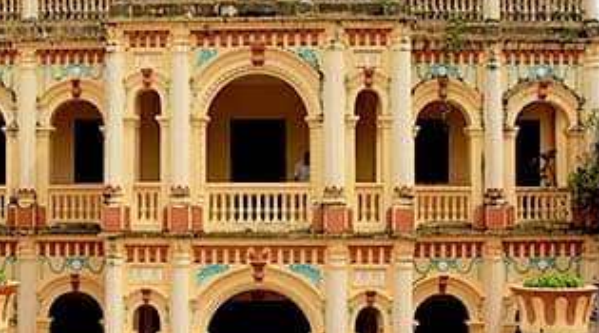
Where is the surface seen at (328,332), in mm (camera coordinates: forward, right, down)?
(17272, 488, 2869)

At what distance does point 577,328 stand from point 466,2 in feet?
42.3

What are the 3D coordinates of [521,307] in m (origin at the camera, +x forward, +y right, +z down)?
(6.71, 1.48, 0.94)

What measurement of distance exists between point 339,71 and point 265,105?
357 centimetres

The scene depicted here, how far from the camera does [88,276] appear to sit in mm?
18369

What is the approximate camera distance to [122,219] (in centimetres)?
1712

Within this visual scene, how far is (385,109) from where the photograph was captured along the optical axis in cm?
1761

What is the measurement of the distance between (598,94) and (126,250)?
30.2 ft

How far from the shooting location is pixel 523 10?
18691mm

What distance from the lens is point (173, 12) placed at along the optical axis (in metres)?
17.3

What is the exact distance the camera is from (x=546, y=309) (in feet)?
21.2

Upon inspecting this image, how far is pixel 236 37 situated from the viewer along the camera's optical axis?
684 inches

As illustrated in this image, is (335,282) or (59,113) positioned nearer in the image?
(335,282)

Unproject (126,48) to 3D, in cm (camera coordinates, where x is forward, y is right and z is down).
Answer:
(1738, -310, -211)

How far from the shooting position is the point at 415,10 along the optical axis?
18336 millimetres

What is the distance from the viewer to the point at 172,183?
17.2 m

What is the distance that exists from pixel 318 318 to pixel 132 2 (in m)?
6.46

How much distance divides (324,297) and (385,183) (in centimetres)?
229

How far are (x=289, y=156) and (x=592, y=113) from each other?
6006mm

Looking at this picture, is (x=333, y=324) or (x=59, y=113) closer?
(x=333, y=324)
